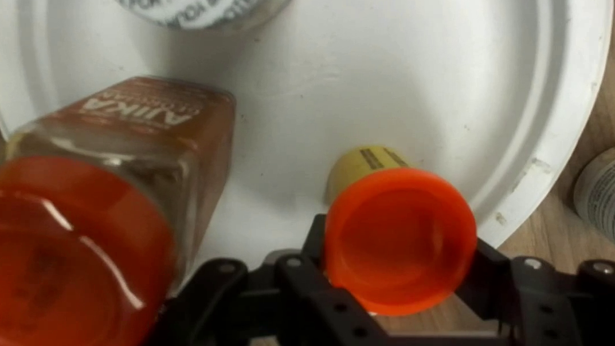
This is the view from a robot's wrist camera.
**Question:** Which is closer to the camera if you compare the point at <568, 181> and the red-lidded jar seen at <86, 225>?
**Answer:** the red-lidded jar seen at <86, 225>

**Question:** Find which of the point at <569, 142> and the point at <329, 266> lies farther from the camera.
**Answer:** the point at <569, 142>

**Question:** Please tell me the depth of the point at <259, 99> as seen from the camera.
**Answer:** roughly 0.172 metres

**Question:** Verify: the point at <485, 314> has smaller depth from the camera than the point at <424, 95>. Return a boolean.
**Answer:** true

